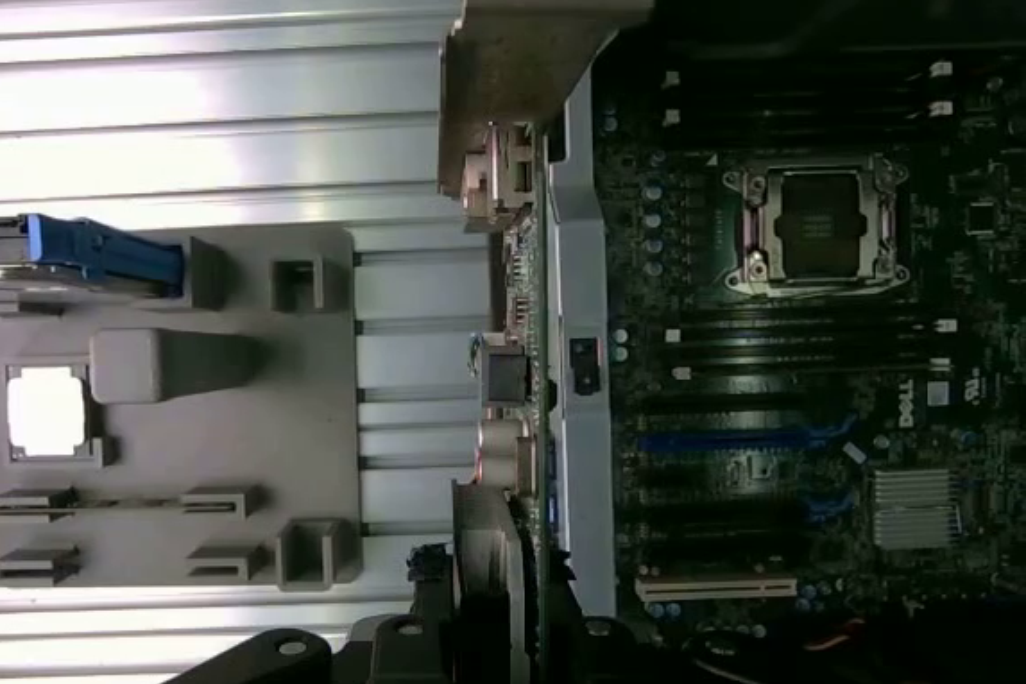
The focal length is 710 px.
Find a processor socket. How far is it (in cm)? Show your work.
Location: (817, 221)
Endpoints: (741, 228), (896, 226)
Size in the image = √((896 − 741)² + (228 − 226)²) = 155 px
Real size ≈ 8.6 cm
Distance = focal length × real size / size in the image = 710 × 8.6 / 155 = 39.4 cm
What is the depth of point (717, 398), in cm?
38.9
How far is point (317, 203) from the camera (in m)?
0.409
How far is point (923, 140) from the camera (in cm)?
38.4
